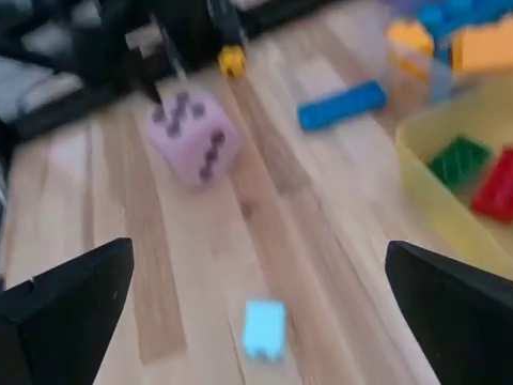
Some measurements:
Of the red block seen at x=496, y=203 and the blue block seen at x=362, y=99, the object located farther from the end-effector's fingertips is the blue block.
direction to move the pink die to reach the blue block seen at x=362, y=99, left or right: right
To be horizontally centred in the photo, the green block seen at x=460, y=160 would need to move left.
Toward the green block seen at x=460, y=160, the blue block seen at x=362, y=99 must move in the image in this vertical direction: down.
In this shot, the vertical image direction of the pink die with respect to the red block seen at x=496, y=203 is up.
